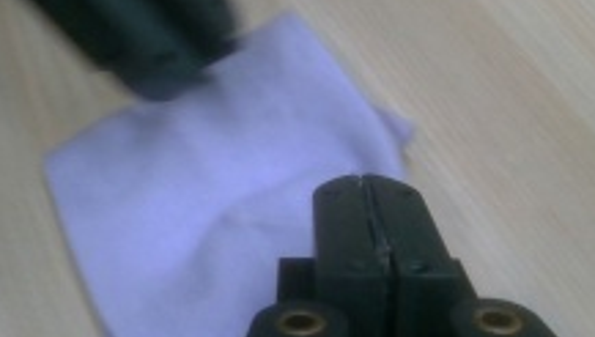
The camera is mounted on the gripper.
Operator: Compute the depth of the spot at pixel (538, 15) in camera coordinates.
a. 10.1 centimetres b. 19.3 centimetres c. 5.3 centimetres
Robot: b
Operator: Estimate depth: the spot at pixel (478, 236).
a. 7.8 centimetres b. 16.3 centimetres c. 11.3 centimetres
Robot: b
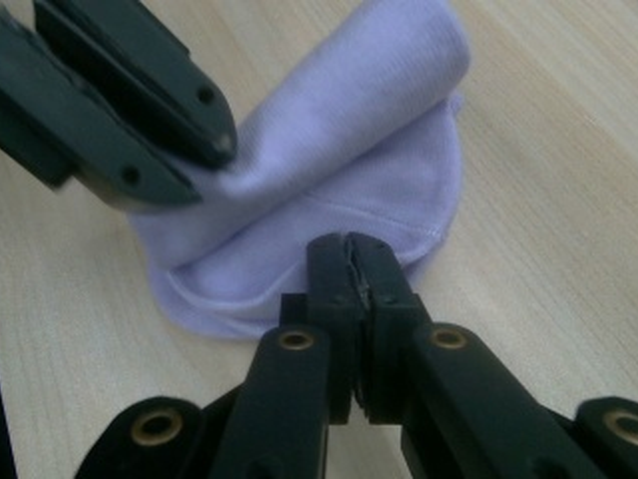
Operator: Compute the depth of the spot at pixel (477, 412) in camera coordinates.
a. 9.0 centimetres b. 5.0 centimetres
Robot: b
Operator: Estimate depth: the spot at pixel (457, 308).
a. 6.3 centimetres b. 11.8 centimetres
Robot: b
